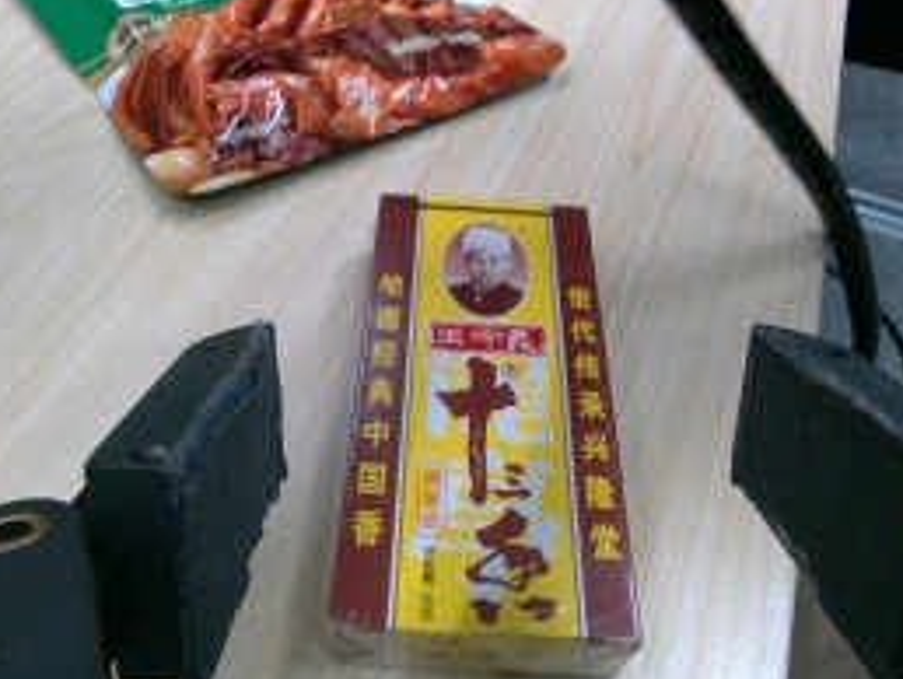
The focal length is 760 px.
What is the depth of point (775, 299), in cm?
23.2
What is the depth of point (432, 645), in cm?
14.5
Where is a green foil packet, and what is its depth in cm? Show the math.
Pixel: (267, 36)
Edge pixels: (64, 52), (561, 52)
Apparent span = 561 − 64 = 497 px
Actual span ≈ 18.6 cm
Distance = focal length × actual span / apparent span = 760 × 18.6 / 497 = 28.4 cm
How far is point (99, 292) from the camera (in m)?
0.214
